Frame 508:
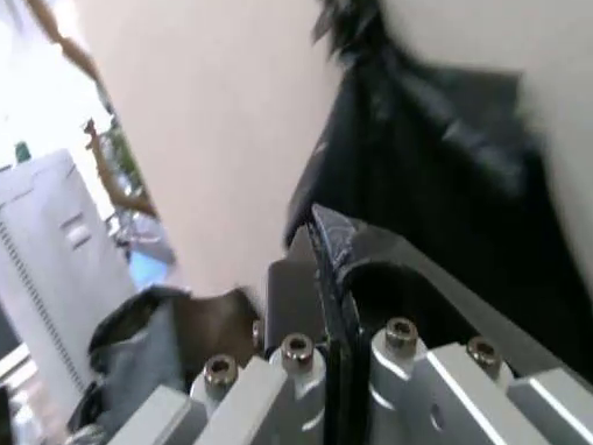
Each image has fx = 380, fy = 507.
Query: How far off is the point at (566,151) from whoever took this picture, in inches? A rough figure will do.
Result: 14 inches
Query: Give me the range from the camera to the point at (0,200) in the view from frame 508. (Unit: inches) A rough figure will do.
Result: 44 inches
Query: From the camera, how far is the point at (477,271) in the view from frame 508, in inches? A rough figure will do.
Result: 15 inches
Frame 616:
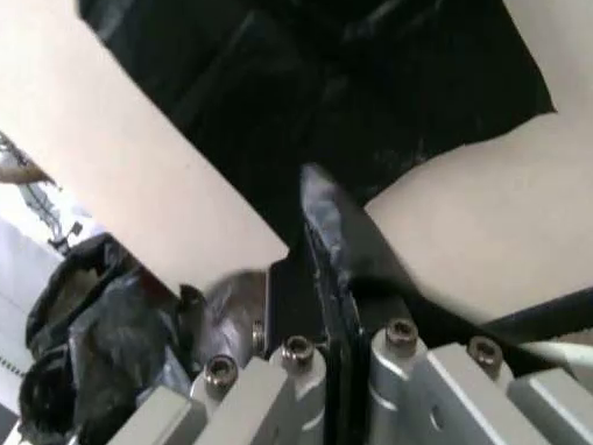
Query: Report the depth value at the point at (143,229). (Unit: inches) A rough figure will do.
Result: 28 inches
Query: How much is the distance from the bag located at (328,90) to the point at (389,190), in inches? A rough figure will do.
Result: 6 inches
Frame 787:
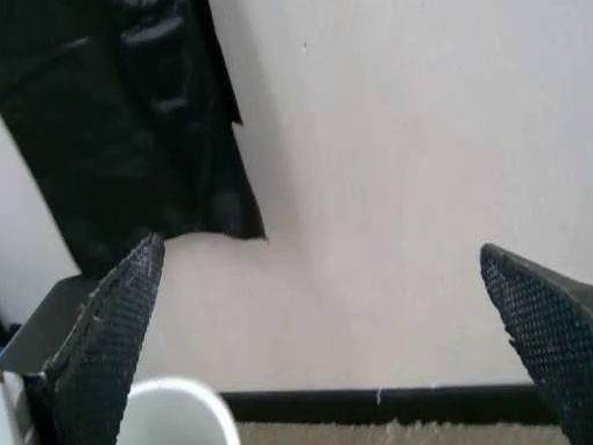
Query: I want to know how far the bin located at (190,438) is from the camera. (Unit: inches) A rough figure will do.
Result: 15 inches
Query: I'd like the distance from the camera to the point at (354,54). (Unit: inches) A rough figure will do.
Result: 16 inches
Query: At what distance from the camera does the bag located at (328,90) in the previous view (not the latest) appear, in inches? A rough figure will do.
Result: 16 inches
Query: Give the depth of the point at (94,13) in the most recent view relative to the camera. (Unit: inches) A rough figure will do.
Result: 16 inches
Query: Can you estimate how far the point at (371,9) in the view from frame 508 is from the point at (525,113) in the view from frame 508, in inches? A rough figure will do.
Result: 6 inches
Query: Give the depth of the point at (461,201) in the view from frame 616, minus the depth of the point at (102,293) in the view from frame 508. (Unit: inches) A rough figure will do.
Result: -32 inches
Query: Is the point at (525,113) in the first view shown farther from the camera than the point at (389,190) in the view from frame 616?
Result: nope
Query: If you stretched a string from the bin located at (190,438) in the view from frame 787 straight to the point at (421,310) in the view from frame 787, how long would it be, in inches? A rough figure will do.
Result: 13 inches
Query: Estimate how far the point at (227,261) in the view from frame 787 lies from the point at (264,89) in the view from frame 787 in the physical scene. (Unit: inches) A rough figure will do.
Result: 8 inches
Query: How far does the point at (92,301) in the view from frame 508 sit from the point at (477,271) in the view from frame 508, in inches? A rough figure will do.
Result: 50 inches
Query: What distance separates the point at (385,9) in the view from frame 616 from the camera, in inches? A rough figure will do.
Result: 13 inches
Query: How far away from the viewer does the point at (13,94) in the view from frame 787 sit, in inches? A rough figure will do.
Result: 17 inches
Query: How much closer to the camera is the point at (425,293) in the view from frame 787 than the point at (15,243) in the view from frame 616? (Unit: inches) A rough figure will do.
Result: 26 inches
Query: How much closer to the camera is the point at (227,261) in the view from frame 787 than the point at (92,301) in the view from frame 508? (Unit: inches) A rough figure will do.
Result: 27 inches
